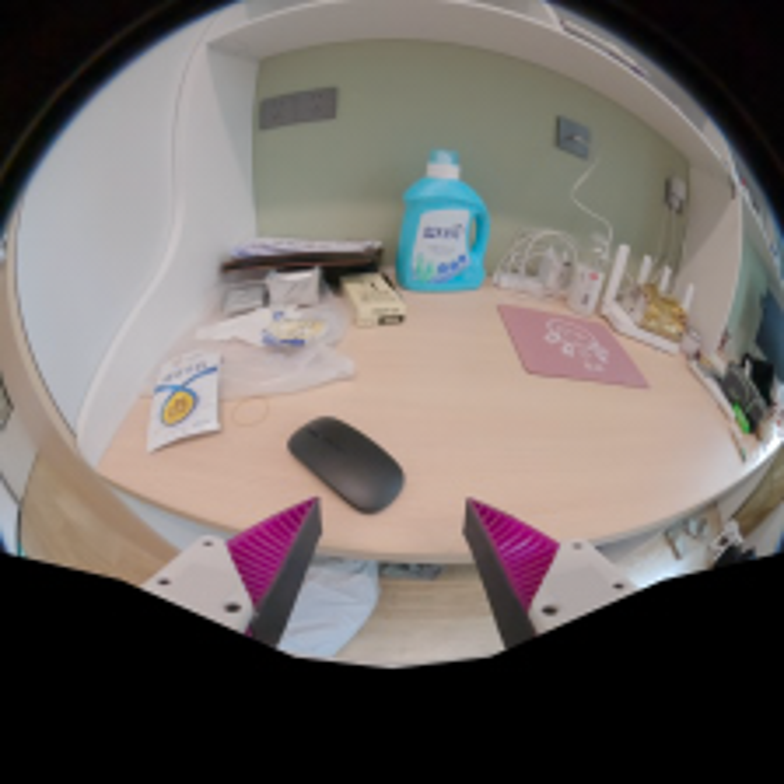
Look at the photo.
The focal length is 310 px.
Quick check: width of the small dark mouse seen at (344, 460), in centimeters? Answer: 5.4 centimeters
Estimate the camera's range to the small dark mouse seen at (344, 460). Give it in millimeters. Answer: It's roughly 245 millimeters from the lens.
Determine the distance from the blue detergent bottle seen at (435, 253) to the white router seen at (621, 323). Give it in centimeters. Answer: I get 41.4 centimeters.
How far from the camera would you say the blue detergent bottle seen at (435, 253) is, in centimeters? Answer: It's about 50.2 centimeters away.
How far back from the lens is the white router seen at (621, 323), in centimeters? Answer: Approximately 49.4 centimeters.
